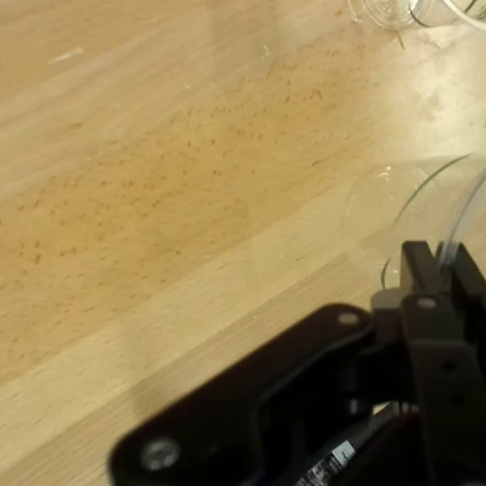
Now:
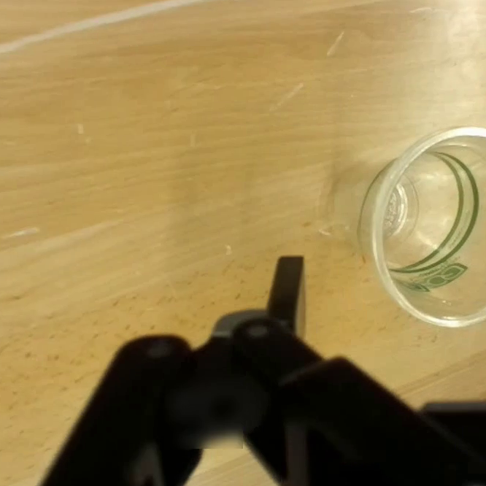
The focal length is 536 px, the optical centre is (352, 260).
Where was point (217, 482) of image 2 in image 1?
[310, 290]
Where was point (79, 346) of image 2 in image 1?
[150, 169]
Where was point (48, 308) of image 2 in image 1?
[110, 133]
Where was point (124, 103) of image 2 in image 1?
out of view
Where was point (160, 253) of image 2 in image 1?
[203, 62]
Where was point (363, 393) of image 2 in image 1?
on the gripper
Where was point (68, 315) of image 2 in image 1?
[131, 138]
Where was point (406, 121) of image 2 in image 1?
out of view
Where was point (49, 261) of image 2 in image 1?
[99, 84]
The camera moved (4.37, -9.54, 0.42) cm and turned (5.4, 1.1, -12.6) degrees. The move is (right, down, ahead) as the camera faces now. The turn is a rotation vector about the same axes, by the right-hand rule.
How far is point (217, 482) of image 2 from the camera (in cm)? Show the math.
In image 1: (310, 290)
Lens distortion: small
Without the rotation = (310, 290) rotated by (-5.4, -1.1, 12.6) degrees = (288, 330)
Shift in y = 330 - 482 = -152 px
Pixels from centre = 330 - 260 = 70 px
Depth = (focal length * move down - pixels from centre * move ahead) / shift = (536 * (-9.54) - 70 * 0.42) / (-152) = (-5113.44 - 29.4) / (-152) = -5142.84 / (-152) = 33.8 cm
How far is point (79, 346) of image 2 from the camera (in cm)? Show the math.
In image 1: (150, 169)
Lens distortion: small
Without the rotation = (150, 169) rotated by (-5.4, -1.1, 12.6) degrees = (161, 177)
Shift in y = 177 - 346 = -169 px
Pixels from centre = 177 - 260 = -83 px
Depth = (focal length * move down - pixels from centre * move ahead) / shift = (536 * (-9.54) - (-83) * 0.42) / (-169) = (-5113.44 - (-34.86)) / (-169) = -5078.58 / (-169) = 30.1 cm
